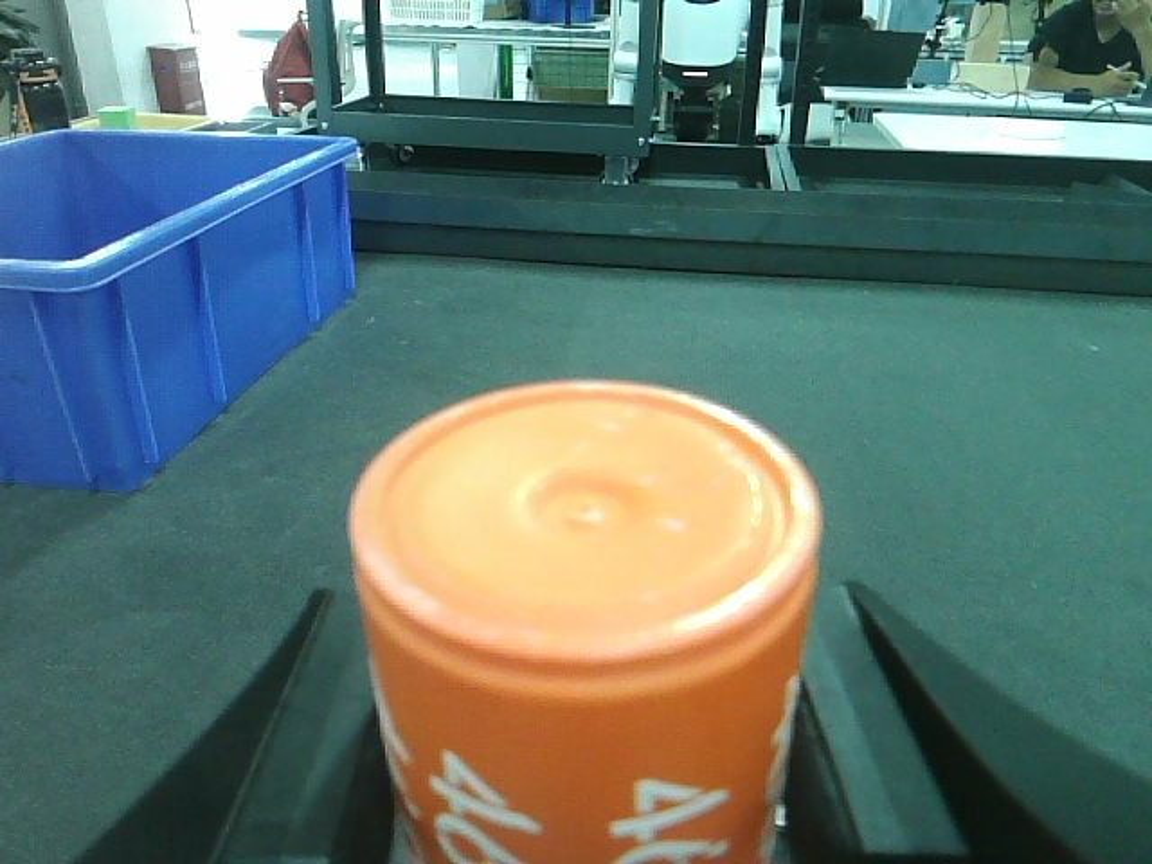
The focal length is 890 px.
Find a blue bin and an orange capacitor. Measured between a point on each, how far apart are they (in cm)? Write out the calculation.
Blue bin: at (170, 260), depth ≈ 64.2 cm
Orange capacitor: at (585, 553), depth ≈ 8.3 cm
Gap in the image plane ≈ 31.2 cm
Depth gap = 64.2 − 8.3 = 55.9 cm
Total distance = √(gap in the image plane² + depth gap²) = √(31.2² + 55.9²) = 64.0 cm
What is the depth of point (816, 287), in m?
1.072
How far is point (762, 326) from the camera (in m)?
0.955
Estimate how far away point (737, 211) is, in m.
1.090
